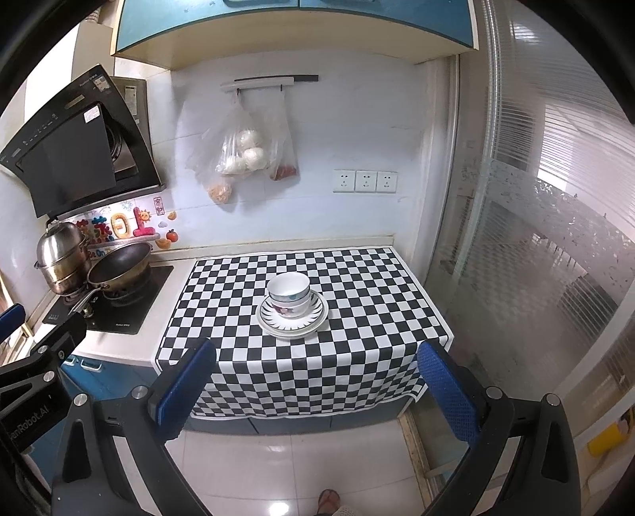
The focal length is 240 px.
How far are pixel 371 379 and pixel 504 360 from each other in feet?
1.38

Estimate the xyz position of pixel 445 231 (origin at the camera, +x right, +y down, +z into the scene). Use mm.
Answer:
(490, -138, 844)

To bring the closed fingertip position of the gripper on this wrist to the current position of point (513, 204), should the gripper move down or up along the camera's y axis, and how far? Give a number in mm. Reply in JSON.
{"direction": "up", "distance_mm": 209}

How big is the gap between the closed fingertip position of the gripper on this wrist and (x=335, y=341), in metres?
0.55

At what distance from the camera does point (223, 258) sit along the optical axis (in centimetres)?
98.7

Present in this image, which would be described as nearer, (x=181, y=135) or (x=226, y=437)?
(x=181, y=135)

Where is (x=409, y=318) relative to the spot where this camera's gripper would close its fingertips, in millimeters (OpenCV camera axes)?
(284, 120, 584)

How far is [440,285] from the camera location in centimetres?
91.0

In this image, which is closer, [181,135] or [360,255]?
[181,135]

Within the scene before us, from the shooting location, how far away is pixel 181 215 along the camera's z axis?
0.91 metres

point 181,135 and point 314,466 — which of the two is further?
point 314,466

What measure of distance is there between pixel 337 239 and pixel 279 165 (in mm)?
408

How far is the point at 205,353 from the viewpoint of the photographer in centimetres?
10.0

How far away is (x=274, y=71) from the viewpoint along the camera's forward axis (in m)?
0.64

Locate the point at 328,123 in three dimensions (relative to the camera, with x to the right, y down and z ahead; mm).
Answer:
(38, -519, 780)

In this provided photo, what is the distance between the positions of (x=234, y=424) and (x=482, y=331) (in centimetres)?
104.8

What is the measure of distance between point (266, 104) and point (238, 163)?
0.24 meters

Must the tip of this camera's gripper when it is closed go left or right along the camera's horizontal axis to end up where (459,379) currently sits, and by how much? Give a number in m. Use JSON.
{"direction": "right", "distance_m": 0.054}

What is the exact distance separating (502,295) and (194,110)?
3.897ft

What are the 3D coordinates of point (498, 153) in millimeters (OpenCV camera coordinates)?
(518, -326, 506)

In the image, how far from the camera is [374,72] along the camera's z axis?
0.67 metres

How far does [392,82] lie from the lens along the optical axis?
2.286 feet

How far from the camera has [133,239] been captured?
36.15 inches

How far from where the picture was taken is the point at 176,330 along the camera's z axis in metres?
0.66

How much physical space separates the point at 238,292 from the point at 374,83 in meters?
0.91
